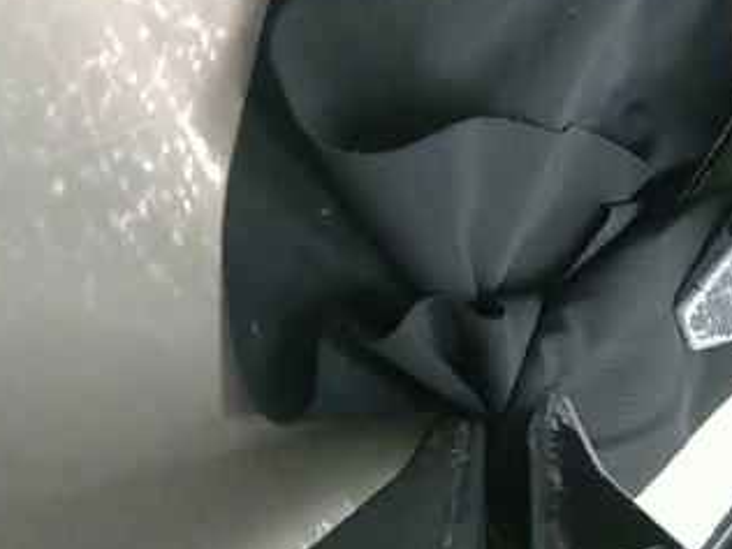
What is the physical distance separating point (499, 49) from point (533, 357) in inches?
1.79

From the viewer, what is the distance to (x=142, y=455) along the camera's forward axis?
0.383 ft

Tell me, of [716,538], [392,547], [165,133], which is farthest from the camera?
[716,538]

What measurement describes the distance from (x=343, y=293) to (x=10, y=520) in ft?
0.16

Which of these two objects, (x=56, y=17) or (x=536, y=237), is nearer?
(x=56, y=17)

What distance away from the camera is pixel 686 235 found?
151 millimetres

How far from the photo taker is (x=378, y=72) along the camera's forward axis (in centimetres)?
11.9

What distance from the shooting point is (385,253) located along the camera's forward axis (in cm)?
12.6

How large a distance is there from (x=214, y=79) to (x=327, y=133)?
0.59 inches

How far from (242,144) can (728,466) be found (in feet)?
0.53

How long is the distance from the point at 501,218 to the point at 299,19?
0.04 metres

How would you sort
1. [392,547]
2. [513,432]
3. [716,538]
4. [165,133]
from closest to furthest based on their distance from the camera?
1. [392,547]
2. [165,133]
3. [513,432]
4. [716,538]

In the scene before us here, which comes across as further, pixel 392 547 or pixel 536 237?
pixel 536 237

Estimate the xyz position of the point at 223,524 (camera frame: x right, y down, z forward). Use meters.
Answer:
(-0.019, 0.034, 0.126)

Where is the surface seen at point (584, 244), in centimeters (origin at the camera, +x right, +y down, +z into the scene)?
(3.6, -0.5, 14.5)

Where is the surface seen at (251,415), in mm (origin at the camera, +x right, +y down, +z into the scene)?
(-15, 19, 126)

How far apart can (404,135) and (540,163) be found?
0.073ft

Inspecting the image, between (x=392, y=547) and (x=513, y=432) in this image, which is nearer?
(x=392, y=547)

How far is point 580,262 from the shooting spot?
0.478 ft

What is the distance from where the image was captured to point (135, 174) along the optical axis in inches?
4.29

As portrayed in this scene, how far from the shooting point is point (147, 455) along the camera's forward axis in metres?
0.12

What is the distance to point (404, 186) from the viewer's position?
0.12m

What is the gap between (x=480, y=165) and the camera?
0.13m
